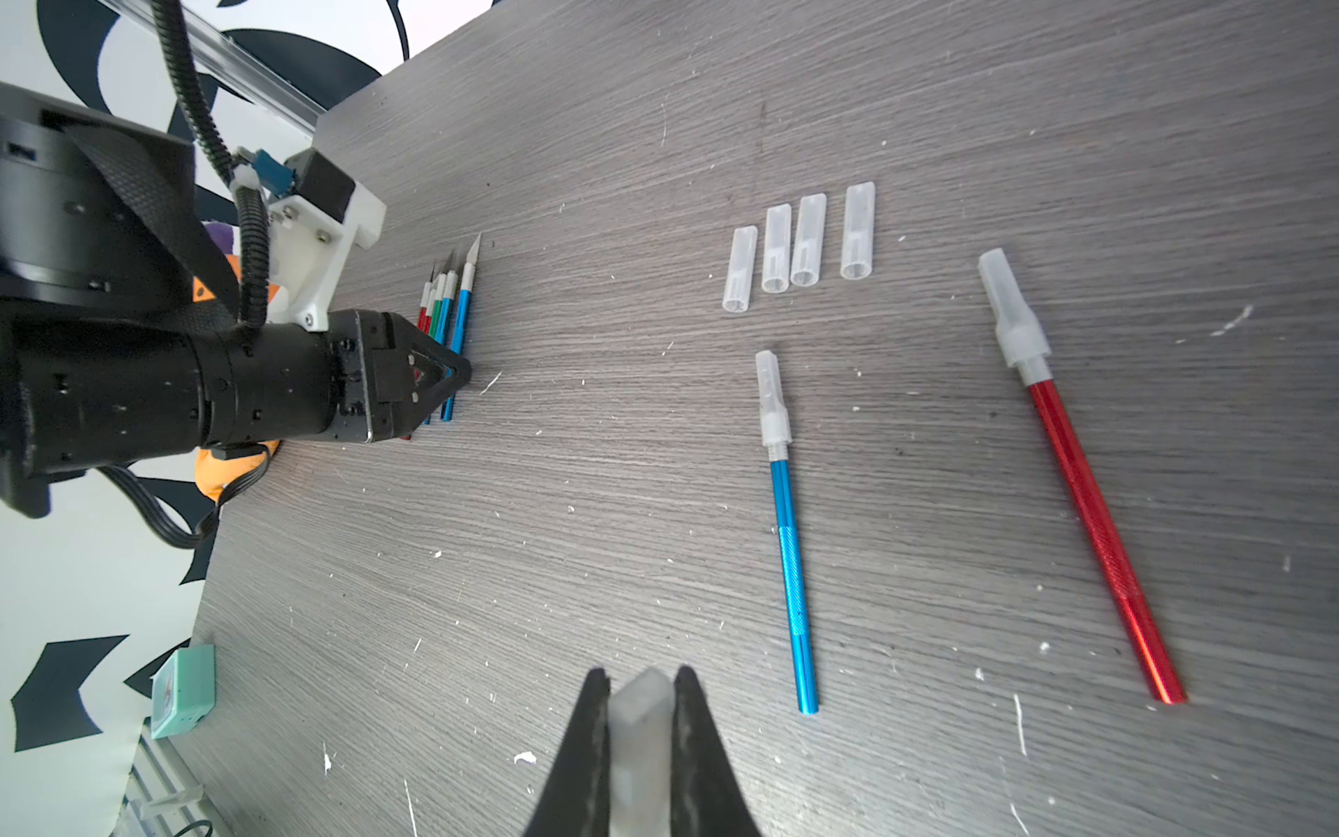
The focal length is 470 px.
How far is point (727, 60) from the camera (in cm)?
27.8
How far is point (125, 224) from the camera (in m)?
0.159
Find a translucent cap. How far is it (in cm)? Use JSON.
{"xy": [1020, 335], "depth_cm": 16.7}
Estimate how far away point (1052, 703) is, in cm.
15.1
